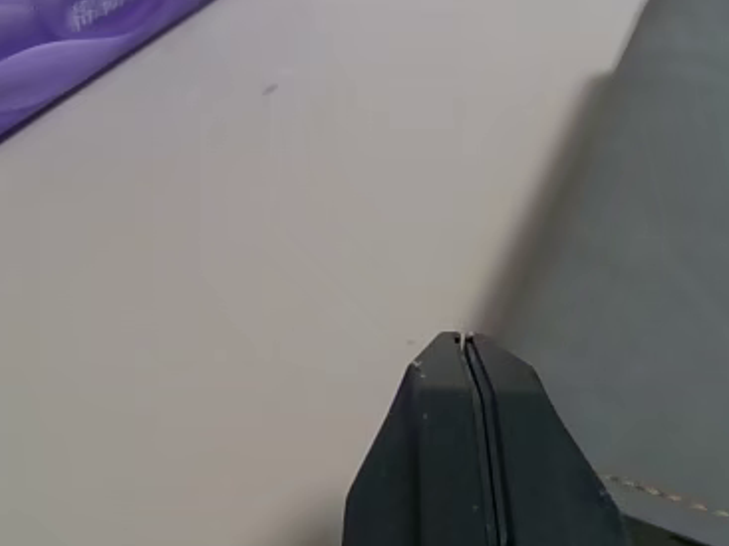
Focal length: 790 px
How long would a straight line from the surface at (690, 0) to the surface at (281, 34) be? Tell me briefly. Straight line: 12.1 cm.
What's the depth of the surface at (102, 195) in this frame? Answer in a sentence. The depth is 20.8 cm.
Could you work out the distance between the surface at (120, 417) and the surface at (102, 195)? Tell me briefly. Approximately 7.1 cm.
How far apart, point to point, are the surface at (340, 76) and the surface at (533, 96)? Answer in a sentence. That's roughly 5.6 cm.
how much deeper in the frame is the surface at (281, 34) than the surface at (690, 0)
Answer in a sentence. The surface at (281, 34) is farther by 5.8 cm.
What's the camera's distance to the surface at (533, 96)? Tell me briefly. Depth: 21.8 cm.
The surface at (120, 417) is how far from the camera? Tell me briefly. Maybe 16.1 cm.
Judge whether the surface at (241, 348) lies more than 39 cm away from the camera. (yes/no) No
